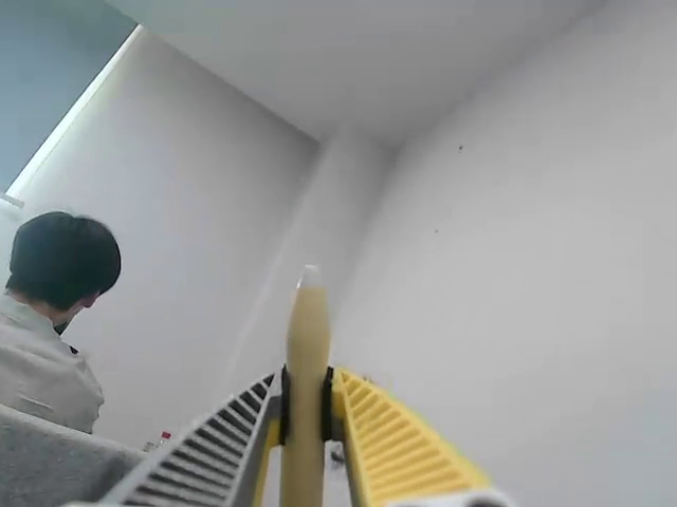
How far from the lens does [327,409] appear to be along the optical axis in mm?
122

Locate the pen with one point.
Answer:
[308, 338]

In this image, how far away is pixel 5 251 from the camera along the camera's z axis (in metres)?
2.08
